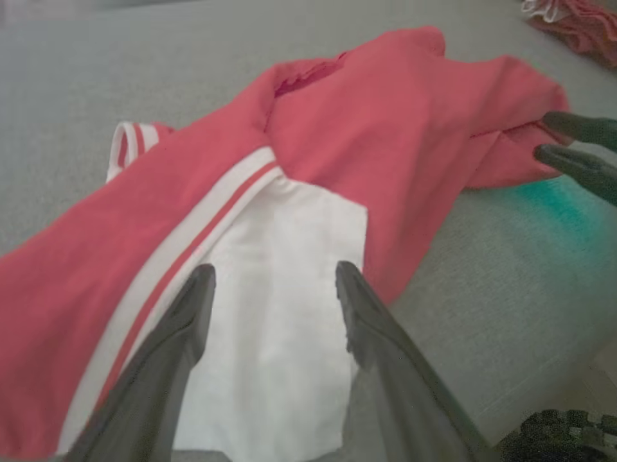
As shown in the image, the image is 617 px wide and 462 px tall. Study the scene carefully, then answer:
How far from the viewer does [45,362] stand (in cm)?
9.5

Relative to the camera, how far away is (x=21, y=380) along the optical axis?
90 mm

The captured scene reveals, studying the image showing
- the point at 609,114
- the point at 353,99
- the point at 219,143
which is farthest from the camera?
the point at 609,114

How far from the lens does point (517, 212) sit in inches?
9.34

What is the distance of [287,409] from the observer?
128 mm

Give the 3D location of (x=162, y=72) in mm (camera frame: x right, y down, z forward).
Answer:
(-112, -123, 232)

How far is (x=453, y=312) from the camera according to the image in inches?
7.44

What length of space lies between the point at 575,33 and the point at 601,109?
0.142 m

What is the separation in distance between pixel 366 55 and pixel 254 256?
0.147 metres

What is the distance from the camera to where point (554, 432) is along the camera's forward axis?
0.413 m

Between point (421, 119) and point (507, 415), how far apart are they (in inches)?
6.59

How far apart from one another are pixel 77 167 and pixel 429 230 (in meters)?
0.211

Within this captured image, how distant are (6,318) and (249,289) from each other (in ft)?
0.282

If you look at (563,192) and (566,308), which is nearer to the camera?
(566,308)

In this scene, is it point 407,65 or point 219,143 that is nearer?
point 219,143

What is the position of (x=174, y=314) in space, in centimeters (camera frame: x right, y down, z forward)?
(-3.4, 2.2, 7.6)

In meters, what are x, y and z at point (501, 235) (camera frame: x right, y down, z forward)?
(0.129, 0.003, 0.224)

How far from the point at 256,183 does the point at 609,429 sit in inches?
19.90

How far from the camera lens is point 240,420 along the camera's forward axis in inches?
4.90

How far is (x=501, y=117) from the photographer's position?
0.215m

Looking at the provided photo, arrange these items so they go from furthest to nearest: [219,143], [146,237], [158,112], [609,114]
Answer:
1. [609,114]
2. [158,112]
3. [219,143]
4. [146,237]

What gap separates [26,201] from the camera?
153mm

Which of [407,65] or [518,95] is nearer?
[407,65]
